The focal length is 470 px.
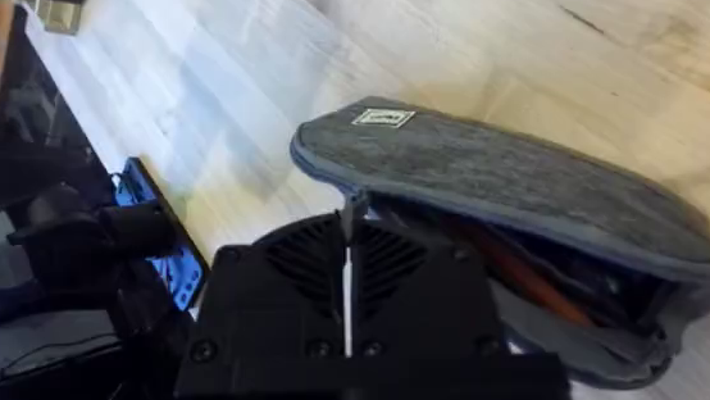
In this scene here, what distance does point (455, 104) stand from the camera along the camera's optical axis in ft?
1.027

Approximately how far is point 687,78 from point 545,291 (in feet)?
0.418

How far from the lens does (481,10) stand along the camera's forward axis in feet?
0.972

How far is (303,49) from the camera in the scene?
394mm

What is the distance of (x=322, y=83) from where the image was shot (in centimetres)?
38.4

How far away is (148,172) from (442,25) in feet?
1.363

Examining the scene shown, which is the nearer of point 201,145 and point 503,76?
point 503,76

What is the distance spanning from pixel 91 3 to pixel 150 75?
0.645 feet

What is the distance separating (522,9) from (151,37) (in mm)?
439

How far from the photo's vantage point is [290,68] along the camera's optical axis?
0.406 meters

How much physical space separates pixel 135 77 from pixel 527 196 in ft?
1.730

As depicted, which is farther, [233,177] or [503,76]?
[233,177]

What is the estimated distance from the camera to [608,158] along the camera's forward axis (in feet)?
0.853

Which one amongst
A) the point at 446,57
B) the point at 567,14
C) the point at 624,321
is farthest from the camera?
the point at 446,57

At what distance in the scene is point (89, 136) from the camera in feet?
2.191

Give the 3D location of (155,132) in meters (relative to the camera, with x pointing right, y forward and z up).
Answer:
(-0.239, 0.553, 0.081)

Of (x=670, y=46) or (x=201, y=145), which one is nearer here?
(x=670, y=46)

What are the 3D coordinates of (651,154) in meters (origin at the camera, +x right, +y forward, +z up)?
(0.154, 0.247, 0.024)

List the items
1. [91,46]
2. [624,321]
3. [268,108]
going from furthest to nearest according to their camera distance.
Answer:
[91,46] > [268,108] > [624,321]

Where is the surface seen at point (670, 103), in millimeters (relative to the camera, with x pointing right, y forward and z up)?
(160, 240, 49)

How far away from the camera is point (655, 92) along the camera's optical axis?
244 millimetres

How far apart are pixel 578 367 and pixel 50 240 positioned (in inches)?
17.15

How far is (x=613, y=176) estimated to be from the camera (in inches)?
9.35
